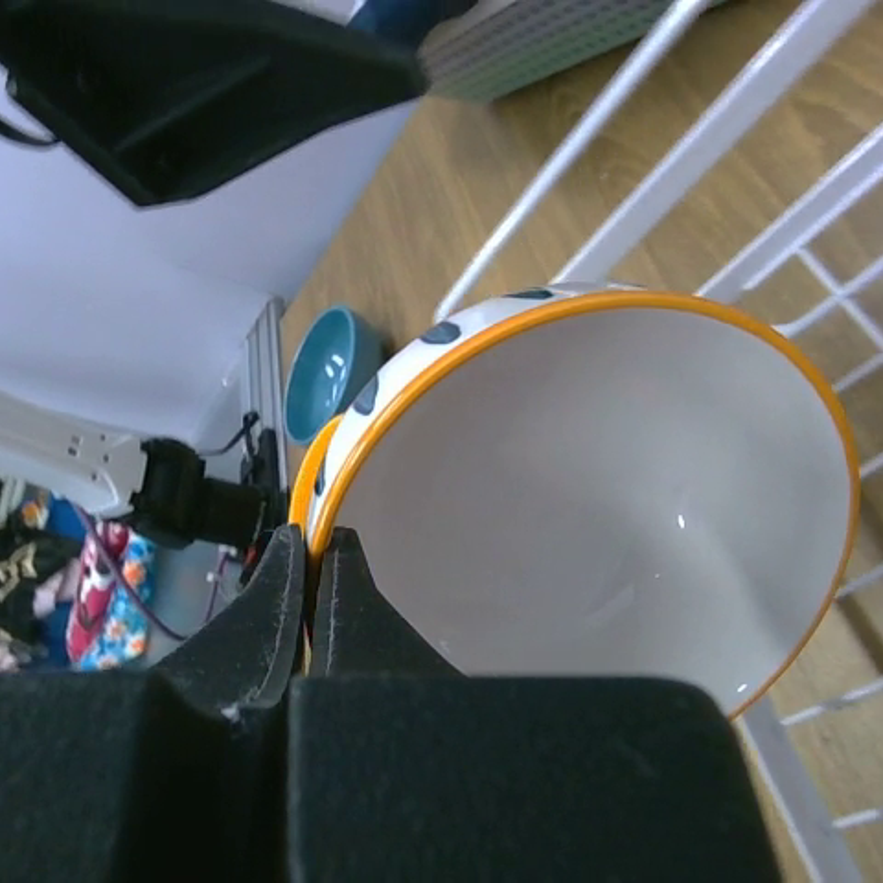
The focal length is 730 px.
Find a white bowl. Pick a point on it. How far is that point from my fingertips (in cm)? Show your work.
Where the fingertips would meet: at (321, 541), depth ≈ 14.9 cm
White bowl: at (600, 482), depth ≈ 17.9 cm
Forward = object depth − fingertip depth = 17.9 − 14.9 = 3.0 cm
Right of the fingertips ≈ 6.8 cm
Down from the fingertips ≈ -1.0 cm
Total distance = √(forward² + right² + down²) = √(3.0² + 6.8² + (-1.0)²) = 7.5 cm
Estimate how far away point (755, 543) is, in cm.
16.7
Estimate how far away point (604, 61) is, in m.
0.429
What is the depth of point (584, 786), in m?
0.030
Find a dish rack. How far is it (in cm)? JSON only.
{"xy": [874, 308], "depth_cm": 25.8}
